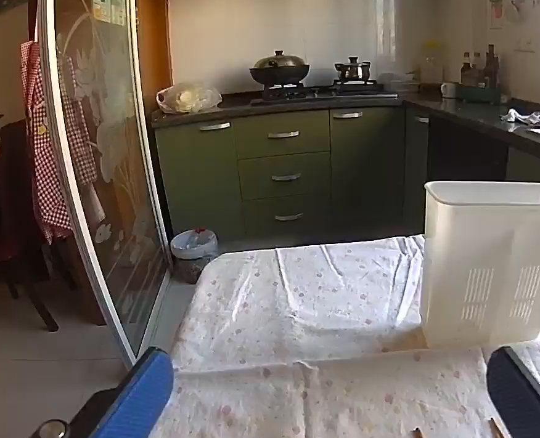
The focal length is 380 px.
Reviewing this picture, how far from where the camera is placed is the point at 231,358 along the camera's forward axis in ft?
1.22

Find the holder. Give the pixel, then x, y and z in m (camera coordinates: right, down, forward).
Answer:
(492, 265), at (0.192, 0.039, 0.287)

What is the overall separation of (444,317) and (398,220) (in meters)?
1.85

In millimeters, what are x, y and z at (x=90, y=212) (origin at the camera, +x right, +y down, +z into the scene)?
(-591, -30, 1143)

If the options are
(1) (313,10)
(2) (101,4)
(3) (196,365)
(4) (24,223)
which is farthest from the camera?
(1) (313,10)

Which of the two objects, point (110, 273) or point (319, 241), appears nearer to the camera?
point (110, 273)

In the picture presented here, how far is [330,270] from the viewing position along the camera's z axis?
50.9 cm

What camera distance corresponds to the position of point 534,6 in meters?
1.27

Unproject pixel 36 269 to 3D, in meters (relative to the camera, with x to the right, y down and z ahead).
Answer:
(-1.483, 0.280, 2.045)

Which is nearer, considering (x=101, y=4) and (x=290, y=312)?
(x=290, y=312)

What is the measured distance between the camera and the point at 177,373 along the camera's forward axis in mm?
349

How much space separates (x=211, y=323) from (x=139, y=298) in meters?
1.17

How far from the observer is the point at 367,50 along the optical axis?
2.21 meters

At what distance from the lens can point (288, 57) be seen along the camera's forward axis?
191.3cm

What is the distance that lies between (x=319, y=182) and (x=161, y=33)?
1.32m

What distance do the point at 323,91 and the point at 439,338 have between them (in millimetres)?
1820

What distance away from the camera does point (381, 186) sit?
1.99m

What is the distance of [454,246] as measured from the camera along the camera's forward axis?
0.28 metres
